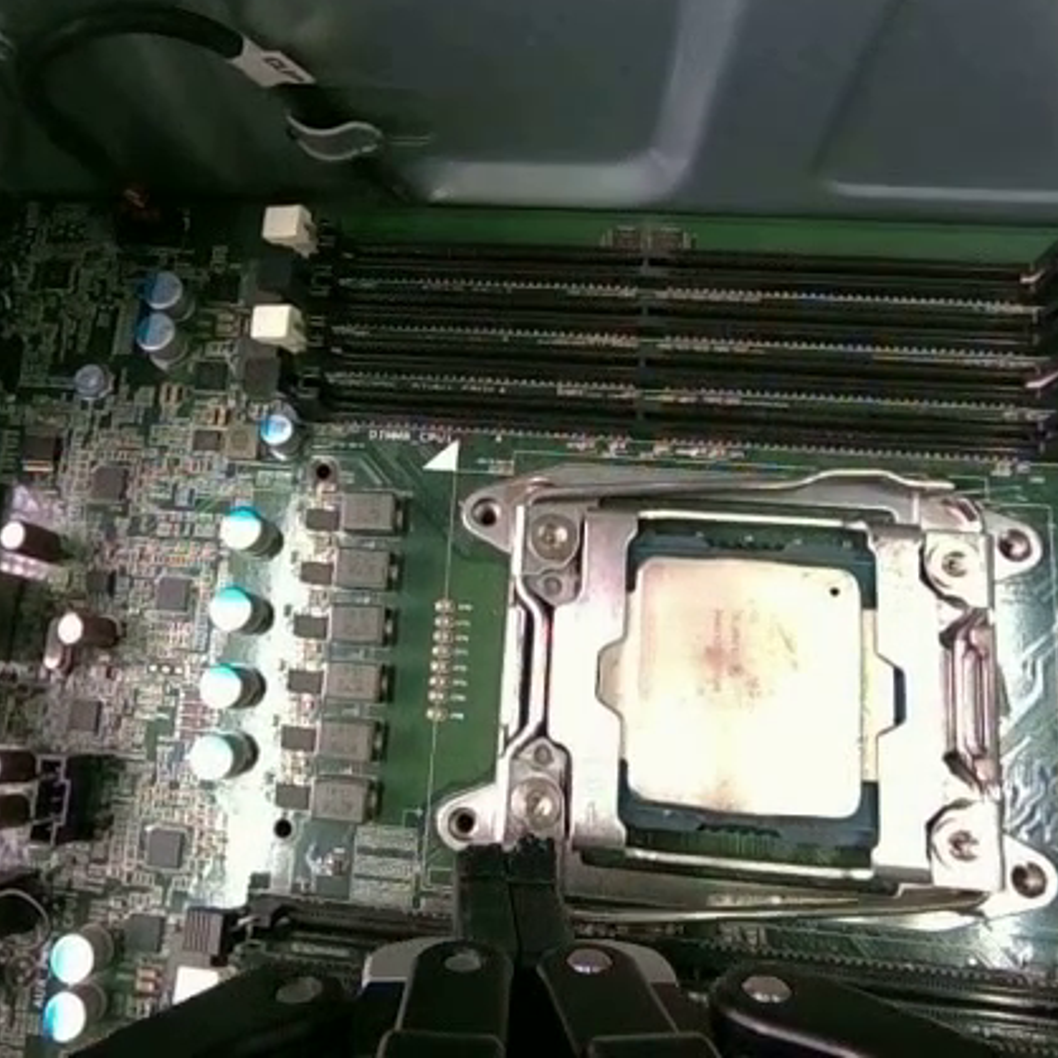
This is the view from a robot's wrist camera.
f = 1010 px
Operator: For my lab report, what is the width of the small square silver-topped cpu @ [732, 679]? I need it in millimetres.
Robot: ~43 mm.
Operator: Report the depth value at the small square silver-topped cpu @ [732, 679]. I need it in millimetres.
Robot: ~170 mm.
